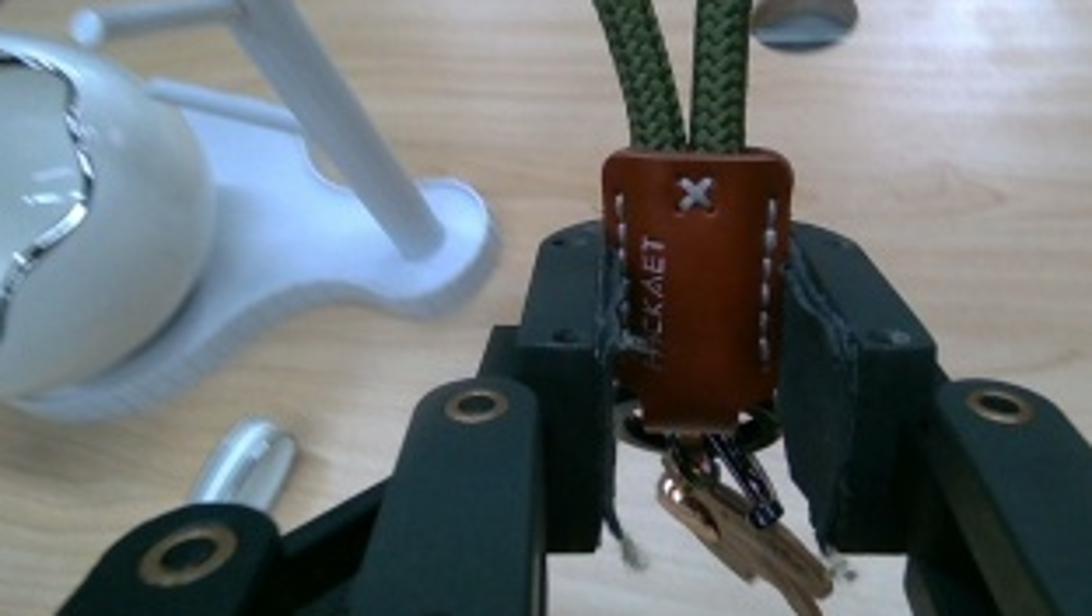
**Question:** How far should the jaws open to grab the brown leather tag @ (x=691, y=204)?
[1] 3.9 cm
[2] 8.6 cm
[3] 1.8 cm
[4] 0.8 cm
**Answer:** [3]

